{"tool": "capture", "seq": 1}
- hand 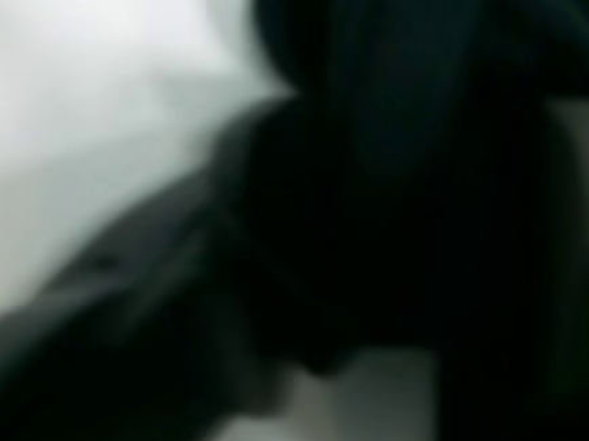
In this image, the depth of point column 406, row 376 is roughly 9.8 cm.
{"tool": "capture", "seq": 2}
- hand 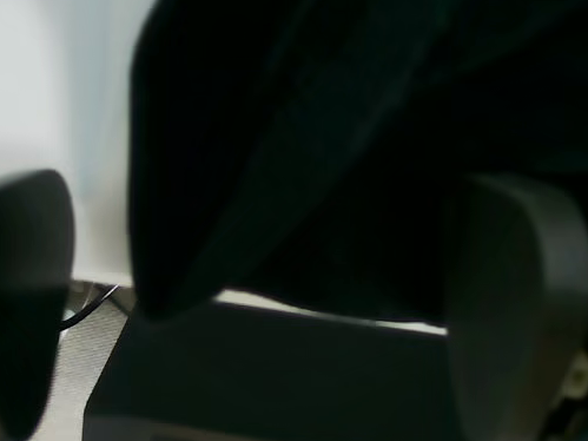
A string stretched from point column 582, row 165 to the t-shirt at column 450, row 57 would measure 2.6 cm.
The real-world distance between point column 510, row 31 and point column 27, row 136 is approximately 8.4 cm.
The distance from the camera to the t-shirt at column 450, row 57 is 9.5 cm.
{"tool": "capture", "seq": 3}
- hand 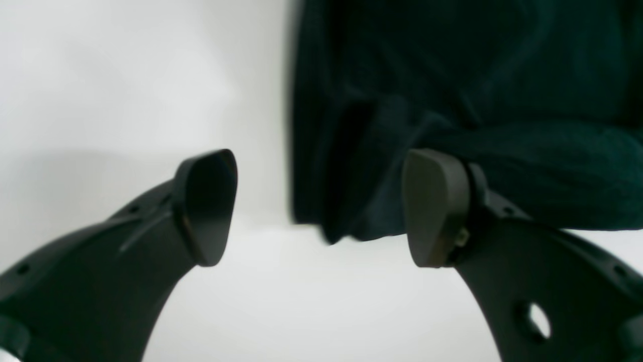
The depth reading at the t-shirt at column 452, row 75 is 17.3 cm.
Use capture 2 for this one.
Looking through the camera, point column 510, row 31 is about 9.3 cm away.
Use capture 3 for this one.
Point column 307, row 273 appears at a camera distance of 18.4 cm.
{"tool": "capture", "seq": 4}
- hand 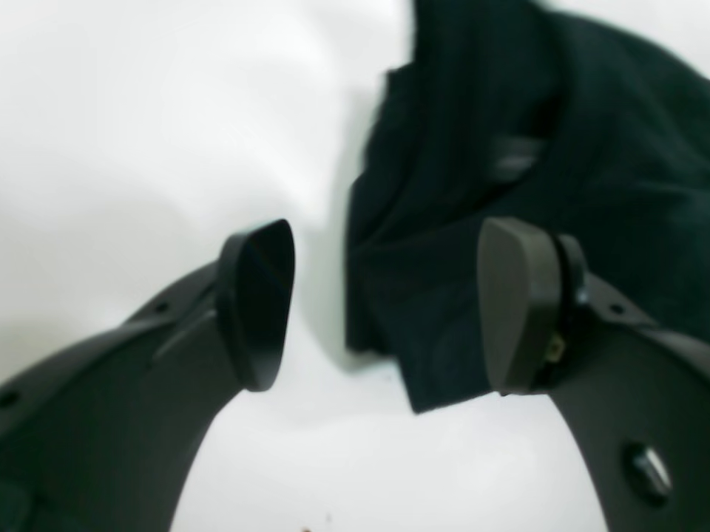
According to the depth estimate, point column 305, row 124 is 20.9 cm from the camera.
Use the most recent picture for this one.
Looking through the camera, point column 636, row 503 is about 6.3 cm away.
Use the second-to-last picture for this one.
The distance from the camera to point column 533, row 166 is 15.2 cm.
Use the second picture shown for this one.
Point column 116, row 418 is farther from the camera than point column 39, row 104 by 36.3 cm.
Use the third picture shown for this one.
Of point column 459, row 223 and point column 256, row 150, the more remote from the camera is point column 256, row 150.
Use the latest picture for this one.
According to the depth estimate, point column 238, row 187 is 19.9 cm from the camera.
